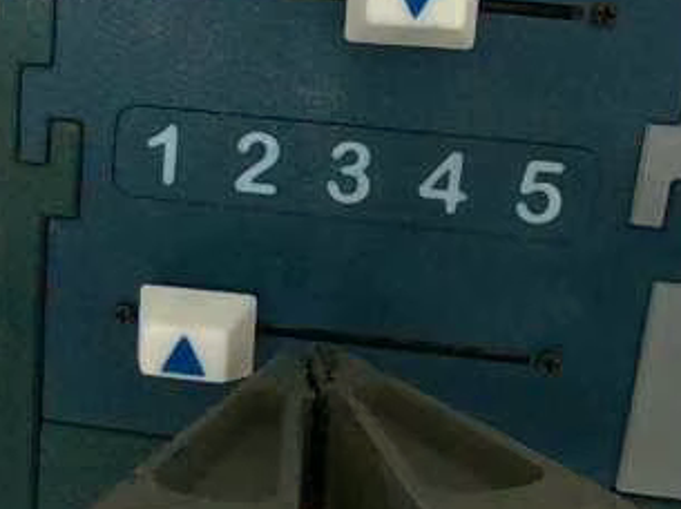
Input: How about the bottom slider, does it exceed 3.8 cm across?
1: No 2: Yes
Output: 1
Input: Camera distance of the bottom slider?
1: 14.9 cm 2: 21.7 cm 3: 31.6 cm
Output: 1
